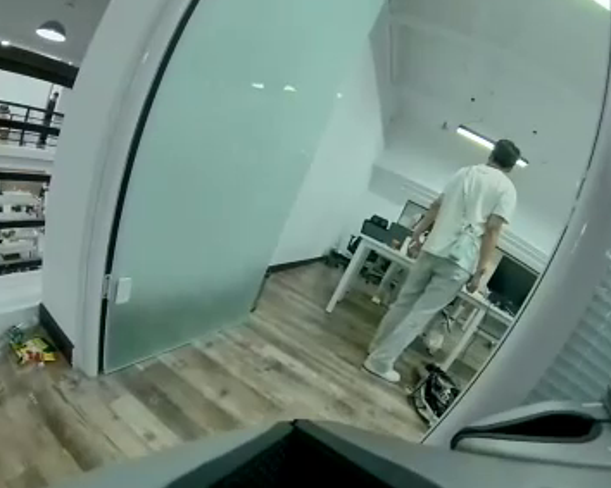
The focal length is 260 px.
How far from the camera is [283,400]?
3.241 ft

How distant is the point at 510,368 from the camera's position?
1.015 ft

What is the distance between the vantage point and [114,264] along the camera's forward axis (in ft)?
2.10

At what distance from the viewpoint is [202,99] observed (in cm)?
68.7

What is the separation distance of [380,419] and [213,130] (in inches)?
57.25

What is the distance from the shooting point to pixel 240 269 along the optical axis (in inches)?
49.39

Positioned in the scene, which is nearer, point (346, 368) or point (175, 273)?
point (175, 273)

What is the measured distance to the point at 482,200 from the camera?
1460mm

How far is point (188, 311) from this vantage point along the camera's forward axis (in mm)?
1013

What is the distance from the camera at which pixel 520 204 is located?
4254 mm

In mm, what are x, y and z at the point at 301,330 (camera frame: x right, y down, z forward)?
(-26, 604, 1753)

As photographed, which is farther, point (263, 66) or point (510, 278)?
point (510, 278)

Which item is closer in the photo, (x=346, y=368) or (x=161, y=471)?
(x=161, y=471)

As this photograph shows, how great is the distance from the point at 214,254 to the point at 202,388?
54.8 cm

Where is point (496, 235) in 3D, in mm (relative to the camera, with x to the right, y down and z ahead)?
(1164, -94, 1434)

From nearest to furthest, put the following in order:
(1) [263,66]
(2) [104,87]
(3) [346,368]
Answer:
(2) [104,87]
(1) [263,66]
(3) [346,368]

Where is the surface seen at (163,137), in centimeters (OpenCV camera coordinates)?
(-37.0, -29.9, 63.5)

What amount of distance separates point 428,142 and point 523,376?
5.09 m

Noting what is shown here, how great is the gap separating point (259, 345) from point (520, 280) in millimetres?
2561

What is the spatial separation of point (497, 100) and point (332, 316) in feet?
13.95

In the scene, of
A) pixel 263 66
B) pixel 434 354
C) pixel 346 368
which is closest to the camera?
pixel 263 66

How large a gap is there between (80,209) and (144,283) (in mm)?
304

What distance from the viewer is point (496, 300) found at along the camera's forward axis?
2.26m
